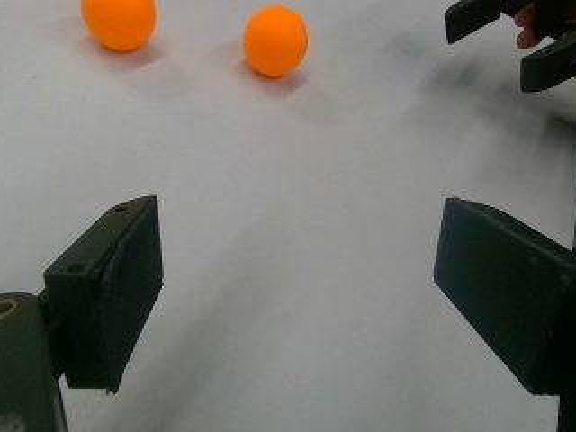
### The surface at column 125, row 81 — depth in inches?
8.2 inches

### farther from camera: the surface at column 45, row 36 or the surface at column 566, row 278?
the surface at column 45, row 36

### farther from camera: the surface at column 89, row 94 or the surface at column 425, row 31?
the surface at column 425, row 31

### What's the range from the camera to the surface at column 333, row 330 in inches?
6.3 inches

